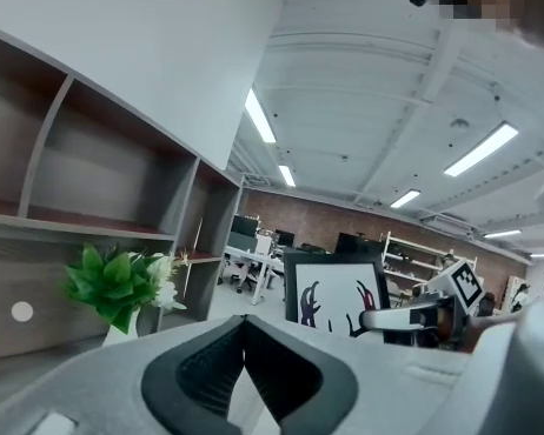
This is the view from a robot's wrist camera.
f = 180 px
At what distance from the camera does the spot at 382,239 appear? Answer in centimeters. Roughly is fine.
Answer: 485 cm
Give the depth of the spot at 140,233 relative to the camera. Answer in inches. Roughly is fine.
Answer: 11 in
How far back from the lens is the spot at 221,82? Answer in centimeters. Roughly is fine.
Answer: 61 cm
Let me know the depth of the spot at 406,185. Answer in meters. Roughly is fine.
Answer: 3.53 m
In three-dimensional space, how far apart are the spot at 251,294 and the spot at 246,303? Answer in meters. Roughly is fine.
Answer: 0.46 m
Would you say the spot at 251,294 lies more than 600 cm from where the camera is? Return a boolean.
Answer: False
